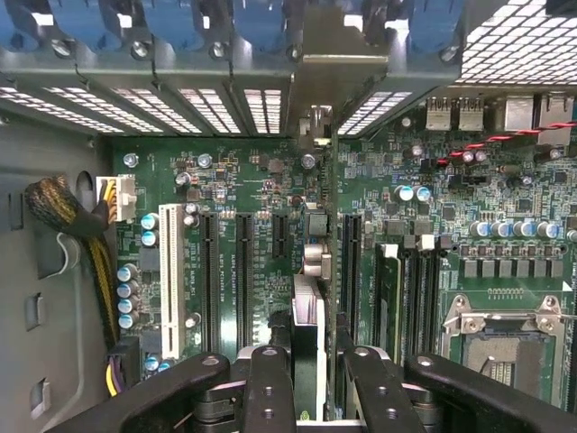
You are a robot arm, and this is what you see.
Between the gpu @ (308, 308) and the motherboard @ (234, 180), the lens is nearest to the gpu.
Seen from the camera, the spot at pixel (449, 374) lies at a depth of 0.096 metres.
The camera sees the spot at pixel (521, 90) at a depth of 0.171 metres.
The spot at pixel (194, 333) appears at a camera distance of 0.209 metres.
